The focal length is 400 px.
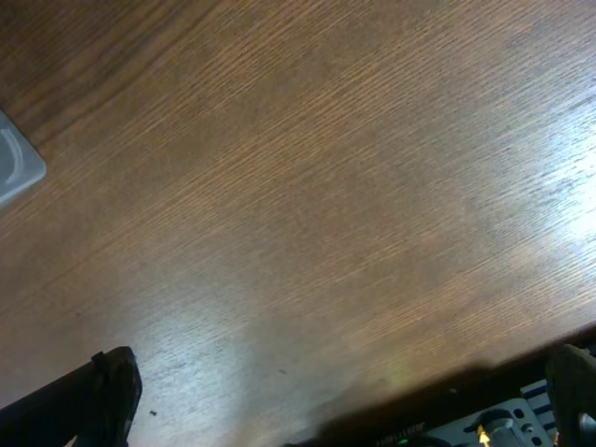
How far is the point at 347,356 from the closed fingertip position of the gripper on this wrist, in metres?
0.23

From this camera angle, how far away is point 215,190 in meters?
0.27

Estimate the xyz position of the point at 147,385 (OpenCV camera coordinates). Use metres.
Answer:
(-0.129, 0.140, 0.359)

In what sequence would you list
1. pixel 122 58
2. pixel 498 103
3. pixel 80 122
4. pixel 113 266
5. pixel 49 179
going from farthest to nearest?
pixel 113 266, pixel 49 179, pixel 80 122, pixel 122 58, pixel 498 103

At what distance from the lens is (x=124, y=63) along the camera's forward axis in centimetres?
24.4

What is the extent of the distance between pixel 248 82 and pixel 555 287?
9.67 inches

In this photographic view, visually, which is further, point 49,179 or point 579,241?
point 49,179

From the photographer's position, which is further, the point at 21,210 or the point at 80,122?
the point at 21,210

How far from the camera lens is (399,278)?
0.28 m

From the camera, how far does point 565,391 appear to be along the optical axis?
83 millimetres

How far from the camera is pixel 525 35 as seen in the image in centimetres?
20.6

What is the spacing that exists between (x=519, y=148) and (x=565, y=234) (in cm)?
7.0

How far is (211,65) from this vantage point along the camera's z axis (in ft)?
0.78

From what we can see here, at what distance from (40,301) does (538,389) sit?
38.5 centimetres

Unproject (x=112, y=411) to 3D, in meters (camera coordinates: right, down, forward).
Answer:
(-0.039, 0.040, 0.088)

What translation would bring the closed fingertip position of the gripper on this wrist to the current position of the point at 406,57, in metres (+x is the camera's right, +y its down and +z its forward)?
(0.053, -0.127, 0.125)

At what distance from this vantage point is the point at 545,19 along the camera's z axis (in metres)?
0.20

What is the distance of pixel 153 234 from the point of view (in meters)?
0.29

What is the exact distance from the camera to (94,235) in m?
0.30

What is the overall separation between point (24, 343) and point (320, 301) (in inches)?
10.07

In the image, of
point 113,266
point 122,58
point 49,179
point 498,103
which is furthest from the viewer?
point 113,266

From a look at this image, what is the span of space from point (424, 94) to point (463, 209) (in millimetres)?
78

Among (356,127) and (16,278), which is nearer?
(356,127)

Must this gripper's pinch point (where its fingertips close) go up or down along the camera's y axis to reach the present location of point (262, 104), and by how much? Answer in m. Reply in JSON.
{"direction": "up", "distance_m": 0.105}

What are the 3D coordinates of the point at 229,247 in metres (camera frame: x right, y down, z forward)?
(-0.047, 0.017, 0.288)

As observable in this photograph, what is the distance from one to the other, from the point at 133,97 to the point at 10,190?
0.10 m

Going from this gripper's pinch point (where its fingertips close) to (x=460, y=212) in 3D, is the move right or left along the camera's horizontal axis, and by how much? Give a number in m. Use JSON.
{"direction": "right", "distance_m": 0.097}
